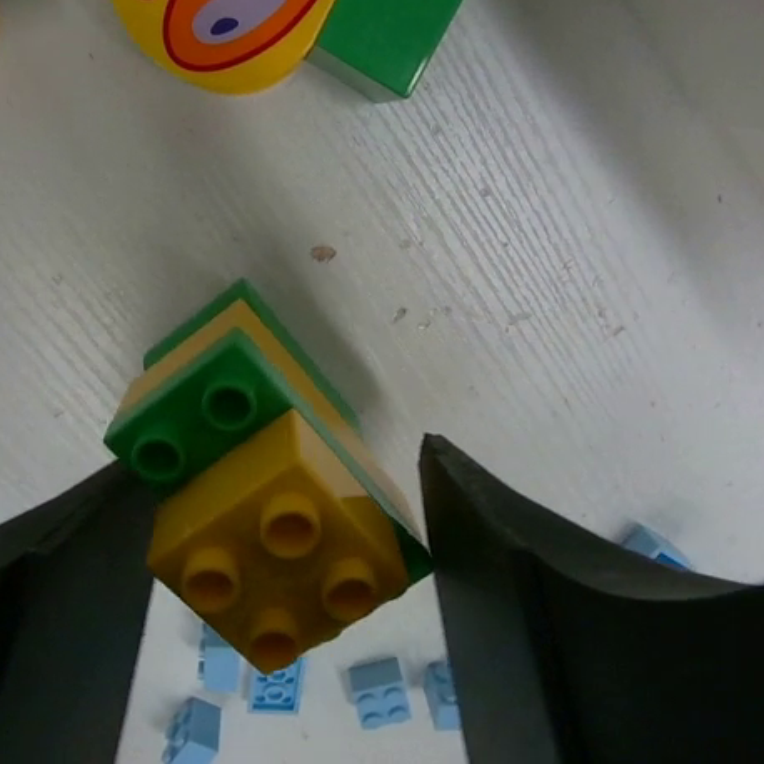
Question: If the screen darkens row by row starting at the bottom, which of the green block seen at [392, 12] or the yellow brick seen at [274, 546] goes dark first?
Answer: the yellow brick

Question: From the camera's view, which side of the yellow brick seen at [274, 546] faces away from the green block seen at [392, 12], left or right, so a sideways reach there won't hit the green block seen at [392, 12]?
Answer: left

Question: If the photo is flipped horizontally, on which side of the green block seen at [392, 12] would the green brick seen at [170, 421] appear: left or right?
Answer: right

